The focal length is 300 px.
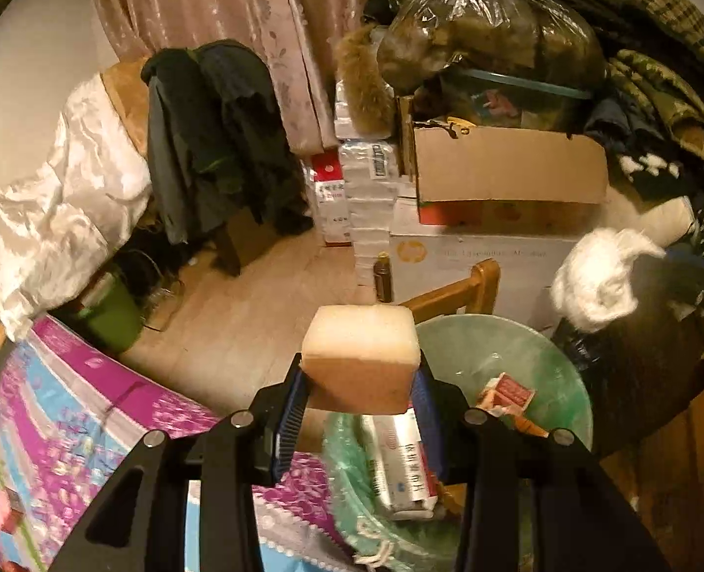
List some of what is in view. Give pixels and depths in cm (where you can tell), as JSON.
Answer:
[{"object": "full dark bag", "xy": [485, 32]}, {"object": "pale foam sponge block", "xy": [362, 357], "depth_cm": 10.6}, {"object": "purple-and-blue floral cover", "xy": [61, 431]}, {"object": "red carton", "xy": [507, 391], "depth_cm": 31.8}, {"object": "white-and-red box", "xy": [404, 460], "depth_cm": 26.4}, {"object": "green bag", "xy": [559, 359], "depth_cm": 25.6}]

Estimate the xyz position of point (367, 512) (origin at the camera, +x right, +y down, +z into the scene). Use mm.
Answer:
(11, 179, 190)

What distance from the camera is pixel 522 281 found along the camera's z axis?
0.65m

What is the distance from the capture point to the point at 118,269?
1.02 meters

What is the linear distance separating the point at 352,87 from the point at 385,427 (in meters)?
0.79

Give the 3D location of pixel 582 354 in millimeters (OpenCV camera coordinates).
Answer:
(549, 164, 555)

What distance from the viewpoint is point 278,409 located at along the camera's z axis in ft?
0.27

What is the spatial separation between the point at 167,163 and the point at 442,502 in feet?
3.71

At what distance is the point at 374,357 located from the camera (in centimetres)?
10.6

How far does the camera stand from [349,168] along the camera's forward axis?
0.86m

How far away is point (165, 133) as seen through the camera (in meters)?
0.78

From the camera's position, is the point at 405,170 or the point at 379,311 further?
the point at 405,170

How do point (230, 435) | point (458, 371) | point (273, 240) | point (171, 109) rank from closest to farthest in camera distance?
point (230, 435)
point (458, 371)
point (171, 109)
point (273, 240)

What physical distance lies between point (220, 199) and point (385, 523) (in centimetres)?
111.4

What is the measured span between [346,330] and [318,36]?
122.9 cm

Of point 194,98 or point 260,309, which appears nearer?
point 194,98

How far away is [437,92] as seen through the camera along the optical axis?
0.53m

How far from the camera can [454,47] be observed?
0.35 m
